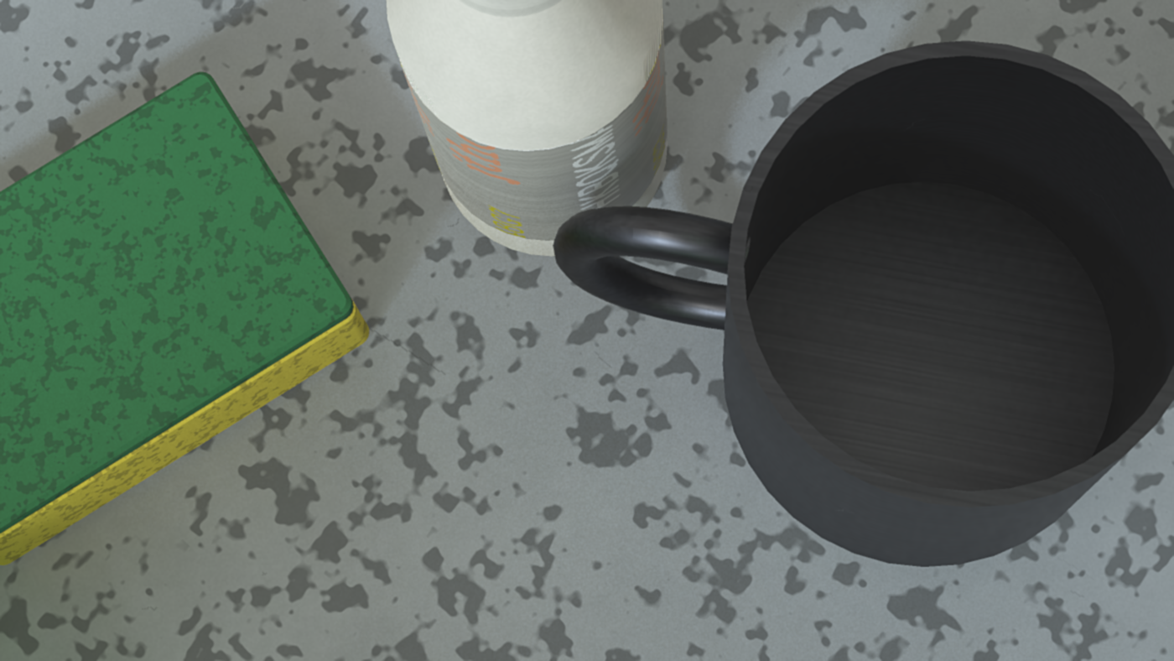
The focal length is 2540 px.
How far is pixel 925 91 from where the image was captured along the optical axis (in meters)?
0.505

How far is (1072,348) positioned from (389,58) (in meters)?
0.169

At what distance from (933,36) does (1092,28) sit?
36mm

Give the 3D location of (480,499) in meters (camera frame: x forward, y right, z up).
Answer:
(0.566, -0.024, -0.038)

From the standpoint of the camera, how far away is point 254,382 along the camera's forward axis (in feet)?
1.801

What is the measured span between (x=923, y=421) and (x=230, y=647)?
0.529 ft

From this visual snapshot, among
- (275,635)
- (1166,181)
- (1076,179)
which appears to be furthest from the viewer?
(275,635)

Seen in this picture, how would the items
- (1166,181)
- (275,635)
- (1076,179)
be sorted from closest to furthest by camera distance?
(1166,181), (1076,179), (275,635)

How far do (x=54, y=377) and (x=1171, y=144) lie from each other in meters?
0.254

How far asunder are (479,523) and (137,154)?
0.110 metres

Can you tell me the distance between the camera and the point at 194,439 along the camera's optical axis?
0.562m

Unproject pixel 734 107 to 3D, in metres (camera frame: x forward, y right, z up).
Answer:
(0.583, 0.034, 0.051)

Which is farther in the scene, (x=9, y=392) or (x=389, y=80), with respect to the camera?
(x=389, y=80)

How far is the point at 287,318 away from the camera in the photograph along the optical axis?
0.542m

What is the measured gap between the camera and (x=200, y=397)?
53.9 cm

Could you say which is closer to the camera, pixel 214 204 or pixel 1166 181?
pixel 1166 181

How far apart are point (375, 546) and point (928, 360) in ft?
0.425

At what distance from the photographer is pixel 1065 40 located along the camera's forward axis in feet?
1.911

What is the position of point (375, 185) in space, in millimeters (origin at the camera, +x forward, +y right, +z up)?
(582, -48, 33)

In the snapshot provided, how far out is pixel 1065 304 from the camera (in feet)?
1.857

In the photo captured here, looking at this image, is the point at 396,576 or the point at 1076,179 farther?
the point at 396,576

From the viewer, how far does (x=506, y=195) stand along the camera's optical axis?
52.8cm

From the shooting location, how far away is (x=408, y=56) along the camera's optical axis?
1.570 ft
